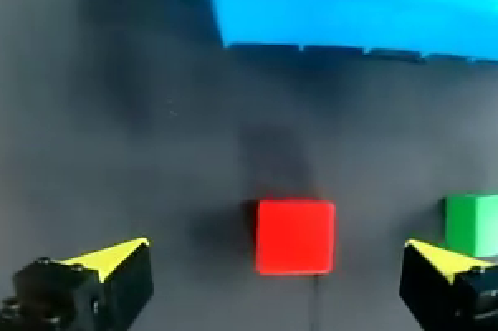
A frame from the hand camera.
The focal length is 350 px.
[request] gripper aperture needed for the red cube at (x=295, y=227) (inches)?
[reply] About 1.2 inches across.
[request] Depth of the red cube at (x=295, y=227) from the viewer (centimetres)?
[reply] Somewhere near 13.1 centimetres.
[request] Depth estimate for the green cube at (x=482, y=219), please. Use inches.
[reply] The camera is 5.4 inches from the green cube at (x=482, y=219).
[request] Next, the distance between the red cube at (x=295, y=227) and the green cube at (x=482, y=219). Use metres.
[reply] My estimate is 0.088 metres.
